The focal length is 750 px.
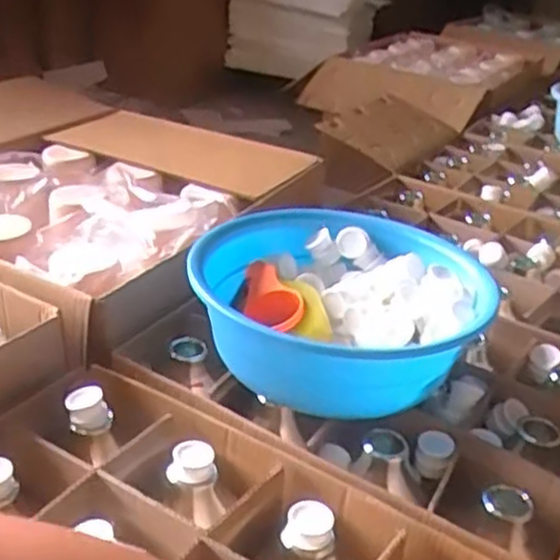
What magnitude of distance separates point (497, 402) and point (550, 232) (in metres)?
0.52

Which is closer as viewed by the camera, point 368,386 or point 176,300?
point 368,386

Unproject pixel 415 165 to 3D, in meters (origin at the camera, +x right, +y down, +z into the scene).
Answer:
(0.294, -0.249, 1.650)

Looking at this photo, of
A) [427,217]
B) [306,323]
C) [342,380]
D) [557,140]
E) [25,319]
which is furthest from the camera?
[557,140]

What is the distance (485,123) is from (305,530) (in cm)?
137.6

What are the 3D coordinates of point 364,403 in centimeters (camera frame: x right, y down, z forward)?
(9.1, 13.3, 81.1)

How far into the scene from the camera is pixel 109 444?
2.663 feet

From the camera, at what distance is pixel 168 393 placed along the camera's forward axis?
89.5 centimetres

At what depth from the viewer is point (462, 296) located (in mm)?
896

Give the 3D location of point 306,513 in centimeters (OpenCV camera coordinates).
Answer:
(2.5, 21.9, 70.2)

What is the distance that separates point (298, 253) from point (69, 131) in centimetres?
68.9

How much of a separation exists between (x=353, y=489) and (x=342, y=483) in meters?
0.01

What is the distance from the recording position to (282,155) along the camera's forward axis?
1.50m

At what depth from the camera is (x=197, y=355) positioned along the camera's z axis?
95.7cm

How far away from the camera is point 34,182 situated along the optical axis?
4.142 ft

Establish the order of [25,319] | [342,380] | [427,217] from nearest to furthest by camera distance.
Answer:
[342,380] < [25,319] < [427,217]

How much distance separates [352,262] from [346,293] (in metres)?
0.08

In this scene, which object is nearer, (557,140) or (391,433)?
(391,433)

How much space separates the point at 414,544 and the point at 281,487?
0.14 m

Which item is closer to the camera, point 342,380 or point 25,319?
point 342,380

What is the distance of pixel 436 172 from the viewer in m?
1.56

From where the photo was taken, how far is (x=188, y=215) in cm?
105.0

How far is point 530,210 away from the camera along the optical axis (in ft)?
4.73
